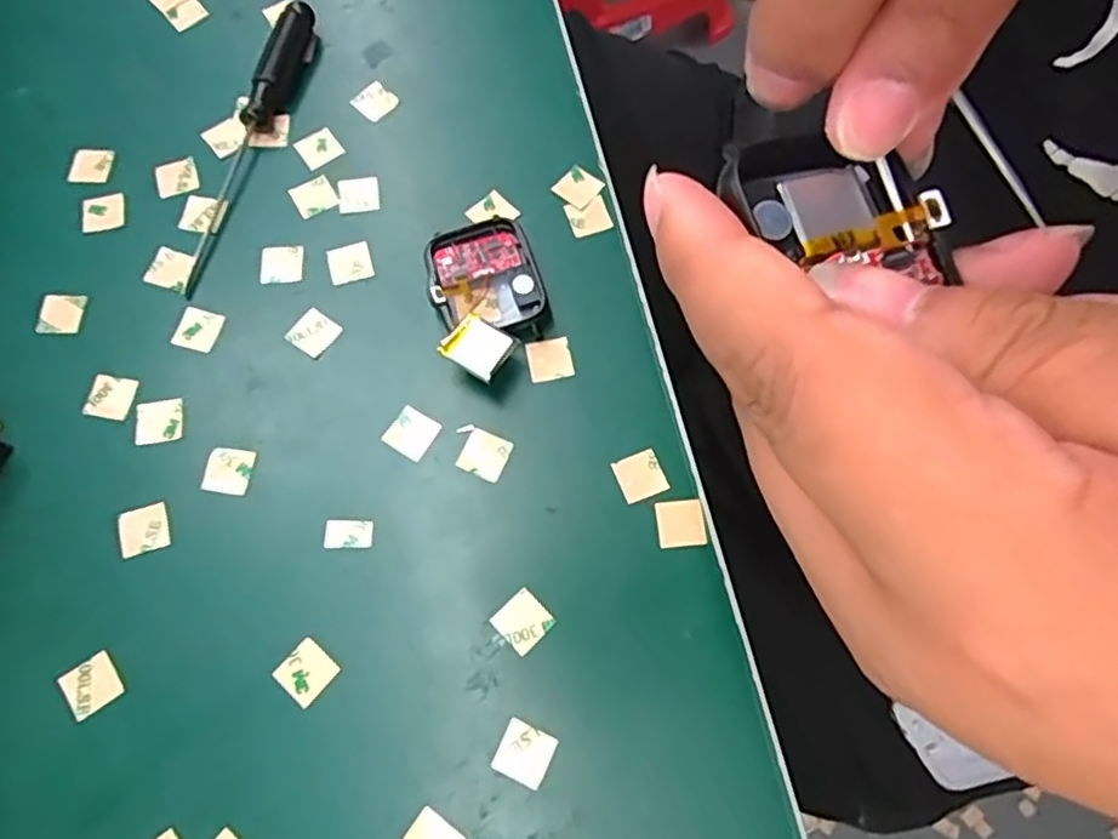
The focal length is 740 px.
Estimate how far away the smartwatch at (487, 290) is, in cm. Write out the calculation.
Edge pixels: (447, 231), (490, 381)
Physical size ≈ 5.6 cm
Size in the image = sqrt((490 - 447)^2 + (381 - 231)^2) = 156 px
Distance = focal length * physical size / size in the image = 740 * 5.6 / 156 = 26.6 cm
